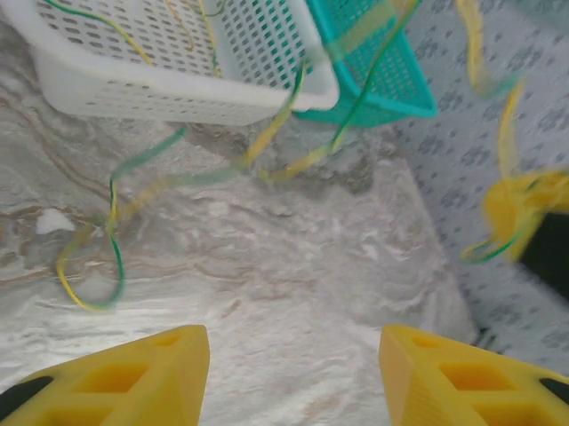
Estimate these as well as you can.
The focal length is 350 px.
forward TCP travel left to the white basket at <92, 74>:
11.9cm.
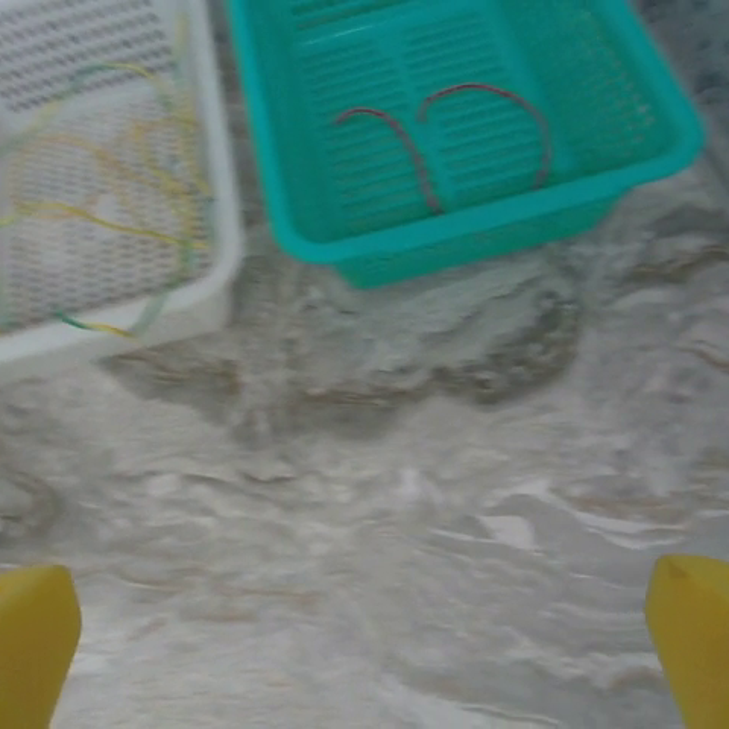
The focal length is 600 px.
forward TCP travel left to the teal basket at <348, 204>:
42.4cm.
